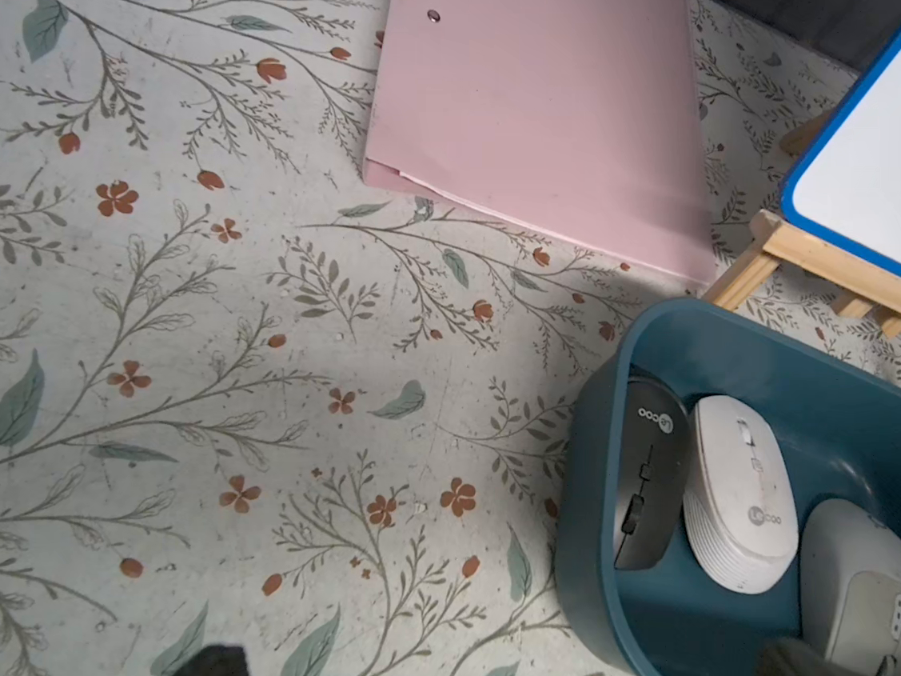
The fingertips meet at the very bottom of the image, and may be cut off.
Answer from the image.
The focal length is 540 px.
Tell me the along-axis distance from the gripper's tips to the easel near [875, 290]. Give it in cm.
Answer: 20.5 cm
How far laterally do the gripper fingers have to travel to be aligned with the easel near [875, 290]? Give it in cm.
Answer: Right by 20.1 cm
